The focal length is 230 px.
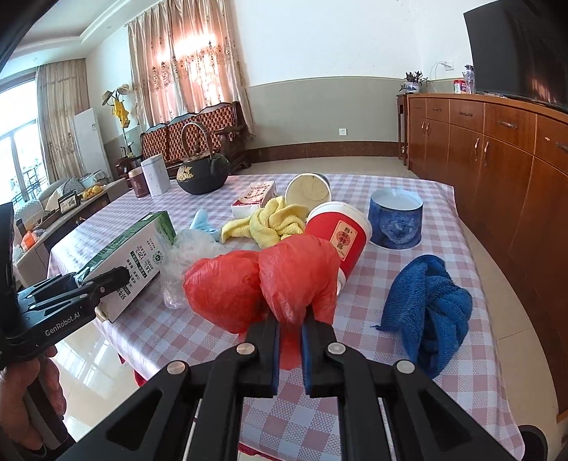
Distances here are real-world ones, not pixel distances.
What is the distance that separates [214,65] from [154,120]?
1182mm

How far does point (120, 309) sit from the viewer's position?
169 millimetres

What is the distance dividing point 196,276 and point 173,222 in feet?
1.18

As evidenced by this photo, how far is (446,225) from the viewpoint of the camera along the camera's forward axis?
27.8 cm

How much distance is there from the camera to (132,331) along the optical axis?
0.631 ft

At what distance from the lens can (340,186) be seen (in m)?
0.46

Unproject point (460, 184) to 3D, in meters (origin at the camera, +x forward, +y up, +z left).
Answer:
(1.045, 0.302, -1.072)

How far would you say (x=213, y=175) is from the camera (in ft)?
1.74

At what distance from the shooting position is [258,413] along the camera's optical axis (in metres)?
0.12

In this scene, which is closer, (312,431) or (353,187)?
(312,431)

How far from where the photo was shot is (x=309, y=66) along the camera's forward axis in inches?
80.55

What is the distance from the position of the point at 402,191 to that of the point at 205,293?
0.889ft

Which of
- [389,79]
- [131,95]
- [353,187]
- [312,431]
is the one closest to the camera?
[312,431]

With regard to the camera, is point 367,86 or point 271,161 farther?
point 271,161

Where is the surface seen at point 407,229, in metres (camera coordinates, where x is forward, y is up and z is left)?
(0.239, 0.003, -0.146)

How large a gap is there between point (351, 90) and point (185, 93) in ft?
6.72

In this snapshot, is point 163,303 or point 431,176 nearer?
point 163,303

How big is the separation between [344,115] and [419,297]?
2.62m

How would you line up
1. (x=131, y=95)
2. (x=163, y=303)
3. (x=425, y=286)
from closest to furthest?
1. (x=425, y=286)
2. (x=163, y=303)
3. (x=131, y=95)

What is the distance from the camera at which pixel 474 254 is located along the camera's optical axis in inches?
32.08

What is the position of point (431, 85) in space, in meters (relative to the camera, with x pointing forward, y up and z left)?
(1.573, 1.521, -1.477)

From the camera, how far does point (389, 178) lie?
1.535ft

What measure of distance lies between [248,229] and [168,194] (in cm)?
46.8
